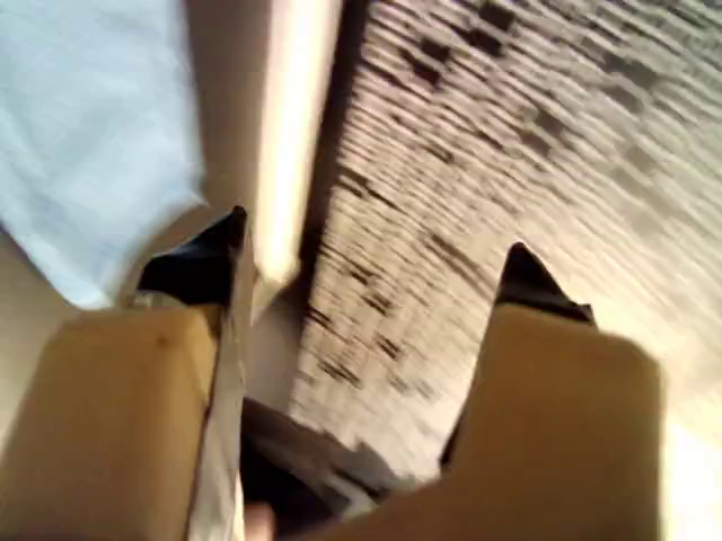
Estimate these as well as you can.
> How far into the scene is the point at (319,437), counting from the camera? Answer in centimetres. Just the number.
144
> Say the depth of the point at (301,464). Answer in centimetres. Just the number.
140
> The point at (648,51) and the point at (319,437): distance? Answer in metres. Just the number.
1.16
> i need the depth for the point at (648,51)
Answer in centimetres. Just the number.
47
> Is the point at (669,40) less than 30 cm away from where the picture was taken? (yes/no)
No
